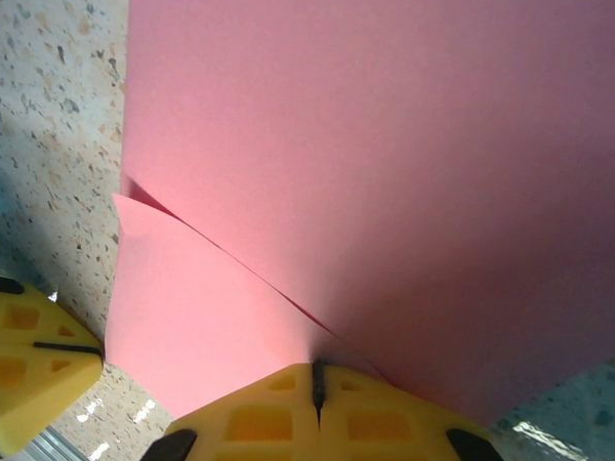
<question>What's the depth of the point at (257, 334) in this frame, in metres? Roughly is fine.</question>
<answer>about 0.10 metres</answer>
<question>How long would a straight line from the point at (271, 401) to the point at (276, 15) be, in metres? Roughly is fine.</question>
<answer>about 0.06 metres</answer>
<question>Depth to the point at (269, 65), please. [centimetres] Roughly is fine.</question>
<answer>about 7 centimetres</answer>
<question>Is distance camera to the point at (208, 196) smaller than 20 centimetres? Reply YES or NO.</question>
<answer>YES</answer>
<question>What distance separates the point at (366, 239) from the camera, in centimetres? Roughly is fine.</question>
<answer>about 7 centimetres</answer>
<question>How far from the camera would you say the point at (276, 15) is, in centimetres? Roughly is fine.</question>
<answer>about 6 centimetres</answer>
